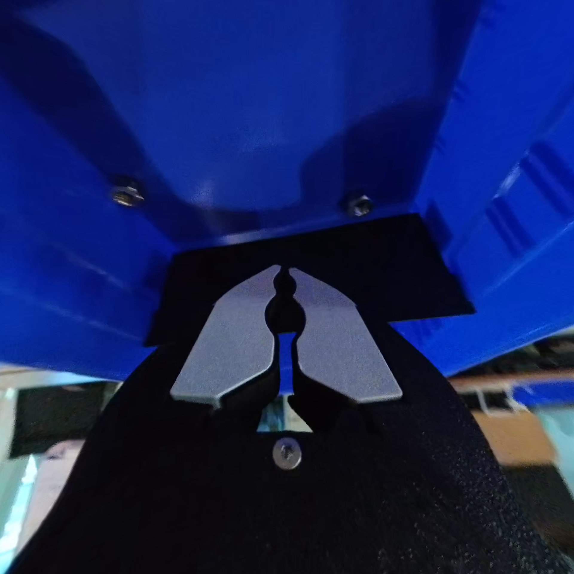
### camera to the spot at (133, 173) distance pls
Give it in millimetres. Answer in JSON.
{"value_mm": 135}

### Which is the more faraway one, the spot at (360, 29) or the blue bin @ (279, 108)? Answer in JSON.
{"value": "blue bin @ (279, 108)"}

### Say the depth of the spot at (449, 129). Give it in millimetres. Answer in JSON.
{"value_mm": 112}

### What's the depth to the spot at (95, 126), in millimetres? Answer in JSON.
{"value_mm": 113}

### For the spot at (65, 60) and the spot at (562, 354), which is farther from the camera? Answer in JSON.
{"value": "spot at (562, 354)"}

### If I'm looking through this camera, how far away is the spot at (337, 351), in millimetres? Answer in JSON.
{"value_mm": 75}

